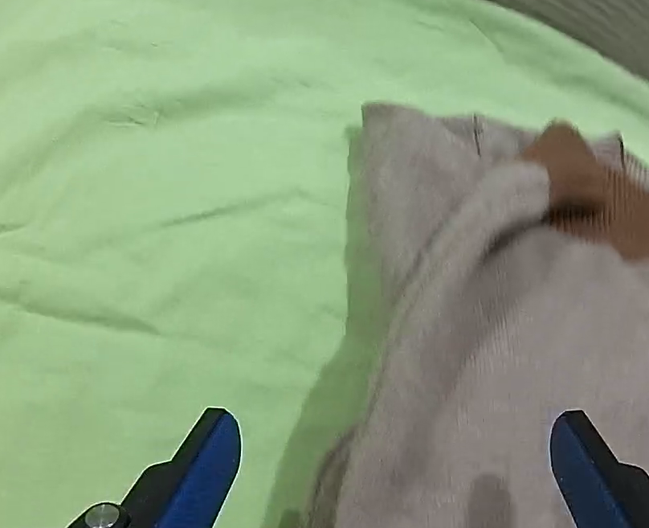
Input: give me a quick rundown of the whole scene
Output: A greyish-beige knit garment with brown ribbed trim lies on a light green cloth, taking up much of the right side. Two blue and black gripper fingers reach in from the bottom edge. A bit of a grey-brown surface shows in the top right corner.
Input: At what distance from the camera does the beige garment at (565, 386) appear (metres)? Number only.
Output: 0.164
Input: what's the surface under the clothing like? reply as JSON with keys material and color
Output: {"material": "fabric", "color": "light green"}
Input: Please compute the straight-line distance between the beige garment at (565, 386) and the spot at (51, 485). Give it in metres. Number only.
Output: 0.187
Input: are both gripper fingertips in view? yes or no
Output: Yes, both fingertips are visible along the bottom of the photo.
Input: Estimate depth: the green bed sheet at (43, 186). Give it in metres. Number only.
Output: 0.207
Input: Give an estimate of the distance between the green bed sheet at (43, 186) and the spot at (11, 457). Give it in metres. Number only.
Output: 0.124
